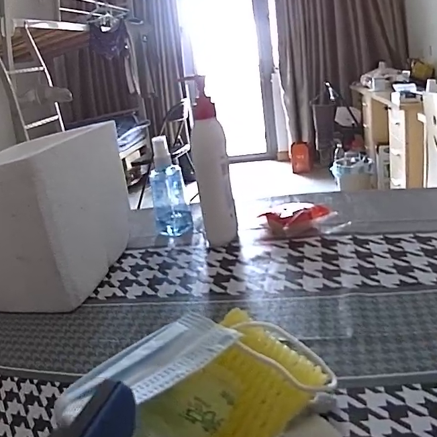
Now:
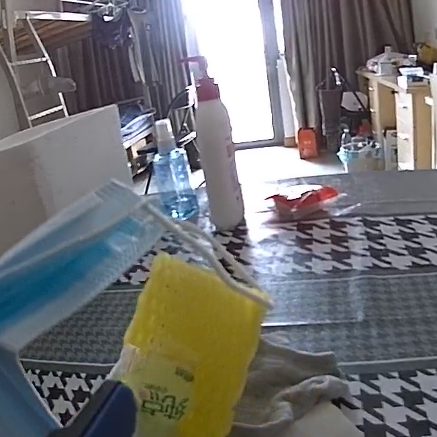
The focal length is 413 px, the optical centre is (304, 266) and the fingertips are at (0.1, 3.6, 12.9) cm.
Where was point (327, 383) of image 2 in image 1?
[318, 398]
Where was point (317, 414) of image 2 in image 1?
[308, 426]
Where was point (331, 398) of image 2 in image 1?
[319, 412]
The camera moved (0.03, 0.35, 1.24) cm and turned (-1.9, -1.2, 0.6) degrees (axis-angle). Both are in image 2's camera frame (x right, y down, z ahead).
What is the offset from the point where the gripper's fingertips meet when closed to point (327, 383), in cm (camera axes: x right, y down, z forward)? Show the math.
In image 1: (318, 398)
Lens distortion: small
With the camera's turn undone = (318, 398) rotated by (1.9, 1.2, -0.6) degrees = (328, 383)
Shift in x = 328 - 327 = 1 px, too small to triangulate
Depth: about 21.9 cm
Right of the camera: about 1.3 cm
Down from the camera: about 6.4 cm
Offset = (right, down, depth) - fingertips = (1.3, 6.4, 21.9) - (0.1, 3.6, 12.9) = (1.2, 2.8, 9.0) cm
Between the fingers? no
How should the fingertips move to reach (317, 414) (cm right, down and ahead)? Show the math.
In image 1: (308, 426)
Lens distortion: small
With the camera's turn undone = (308, 426) rotated by (1.9, 1.2, -0.6) degrees = (318, 410)
Shift in y = 410 - 414 = -4 px, too small to triangulate
Depth: about 20.8 cm
Right of the camera: about 0.7 cm
Down from the camera: about 7.8 cm
Offset = (right, down, depth) - fingertips = (0.7, 7.8, 20.8) - (0.1, 3.6, 12.9) = (0.6, 4.2, 7.9) cm
Between the fingers? no
